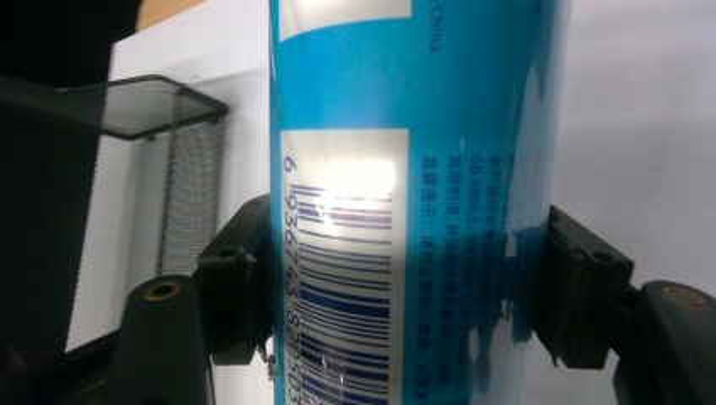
**Question:** Taking depth into account, what's the distance between the spot at pixel (162, 85) and the spot at pixel (639, 230)? Report lengths in millimeters.
**Answer:** roughly 307 millimetres

**Question:** So how far away from us is the spot at pixel (485, 304) in this picture? Report lengths in millimeters.
**Answer:** Roughly 60 millimetres.

**Question:** The spot at pixel (585, 36) is how far from the camera? Report lengths in millimeters.
**Answer:** The camera is 187 millimetres from the spot at pixel (585, 36).

